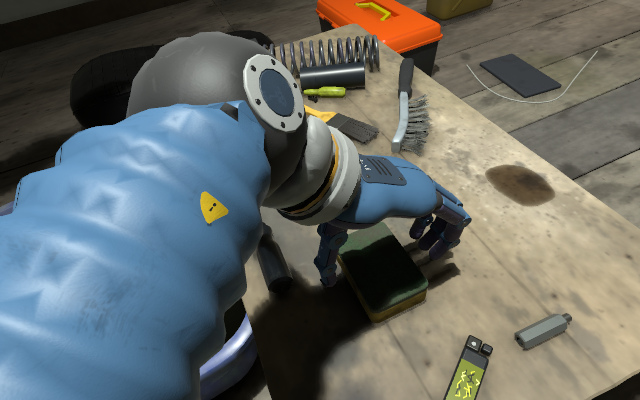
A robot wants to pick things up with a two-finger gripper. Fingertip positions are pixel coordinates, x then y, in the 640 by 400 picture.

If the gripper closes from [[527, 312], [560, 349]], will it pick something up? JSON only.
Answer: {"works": true}

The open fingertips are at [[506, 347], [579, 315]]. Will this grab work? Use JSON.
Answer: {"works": true}

